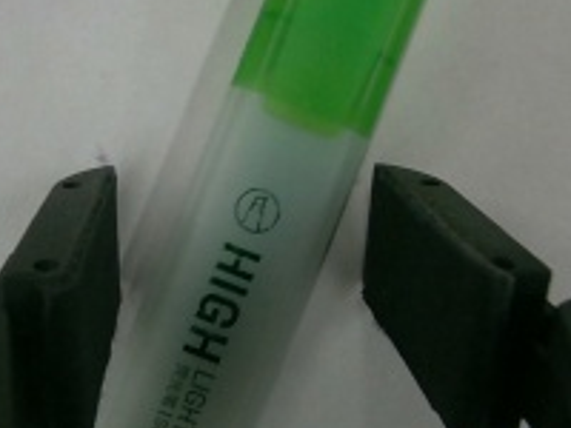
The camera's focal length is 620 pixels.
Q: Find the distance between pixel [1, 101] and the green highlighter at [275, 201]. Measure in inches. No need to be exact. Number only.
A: 2
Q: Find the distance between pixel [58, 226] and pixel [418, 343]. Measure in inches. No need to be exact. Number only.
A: 2
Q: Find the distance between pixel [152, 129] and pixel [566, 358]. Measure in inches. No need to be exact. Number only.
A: 3
